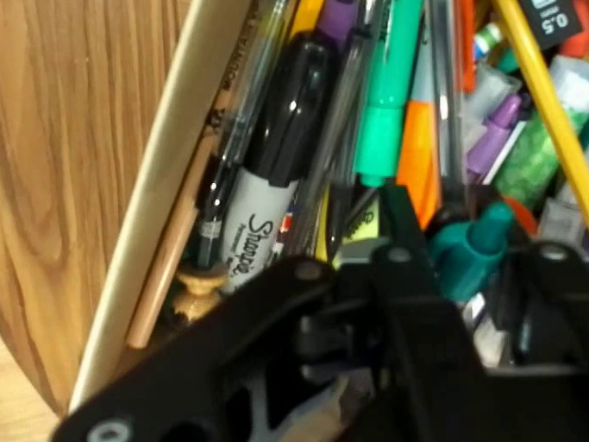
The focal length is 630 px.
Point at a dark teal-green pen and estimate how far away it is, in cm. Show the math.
Pixel: (472, 255)
Edges: (462, 222), (488, 278)
Span in pixels = √((488 − 462)² + (278 − 222)²) = 62 px
True span ≈ 1.5 cm
Distance = focal length × true span ÷ span in pixels = 630 × 1.5 ÷ 62 = 15.2 cm
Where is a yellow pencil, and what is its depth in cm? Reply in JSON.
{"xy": [547, 97], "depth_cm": 20.2}
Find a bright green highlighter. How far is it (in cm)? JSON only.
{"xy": [398, 20], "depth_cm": 19.6}
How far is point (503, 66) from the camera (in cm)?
22.1
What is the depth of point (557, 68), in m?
0.21
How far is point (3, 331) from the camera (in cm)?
30.2
